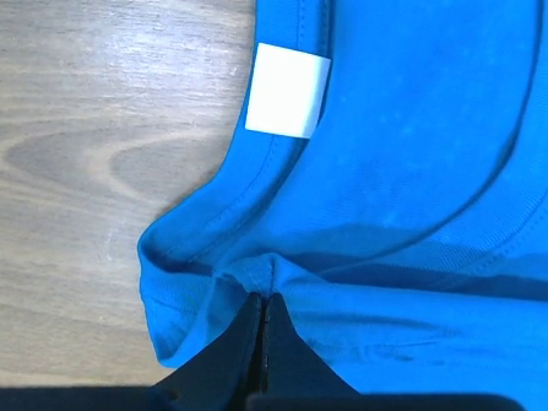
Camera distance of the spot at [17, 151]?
It's about 0.167 m away.

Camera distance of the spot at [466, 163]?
It's about 0.164 m away.

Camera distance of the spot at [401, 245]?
It's about 0.171 m away.

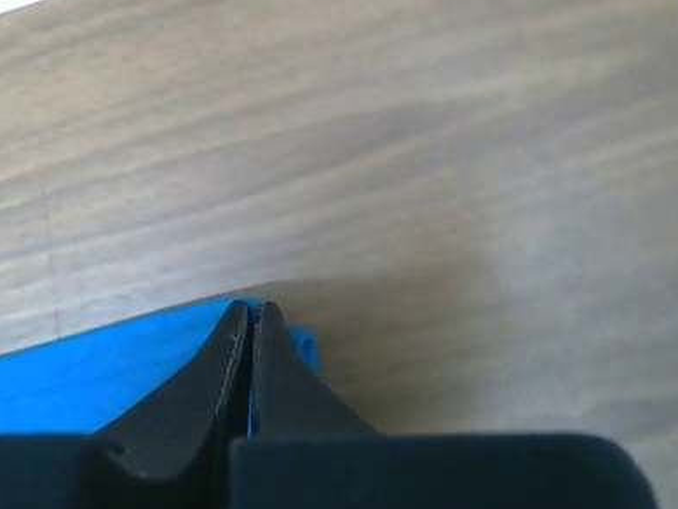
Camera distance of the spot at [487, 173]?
It's about 0.161 m away.

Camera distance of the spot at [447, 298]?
It's about 0.162 m away.

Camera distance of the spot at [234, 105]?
It's about 0.168 m away.

